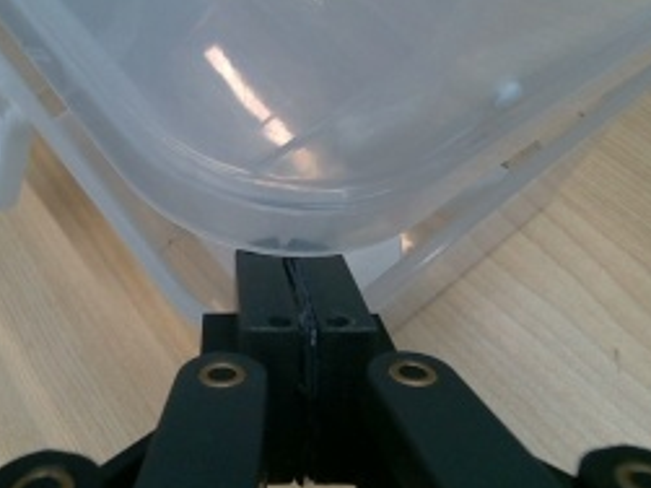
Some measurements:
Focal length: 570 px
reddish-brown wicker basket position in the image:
No reddish-brown wicker basket in view.
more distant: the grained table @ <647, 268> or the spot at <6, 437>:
The grained table @ <647, 268>.
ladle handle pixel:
Can't see any ladle handle.
